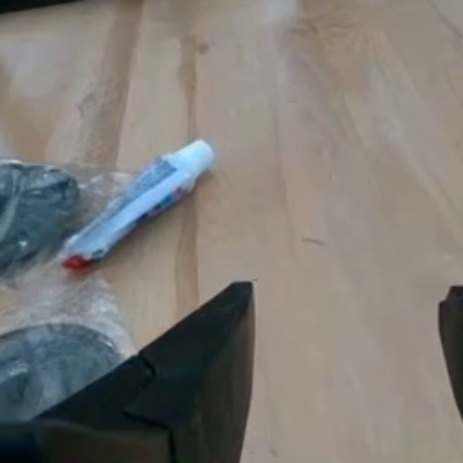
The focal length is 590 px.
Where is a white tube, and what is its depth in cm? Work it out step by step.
Pixel: (164, 182)
Edges: (64, 257), (210, 148)
Span in pixels = √((210 - 64)² + (257 - 148)²) = 182 px
Real span ≈ 9.3 cm
Depth = focal length × real span / span in pixels = 590 × 9.3 / 182 = 30.1 cm
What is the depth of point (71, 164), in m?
0.34
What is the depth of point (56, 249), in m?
0.28
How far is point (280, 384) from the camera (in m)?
0.21
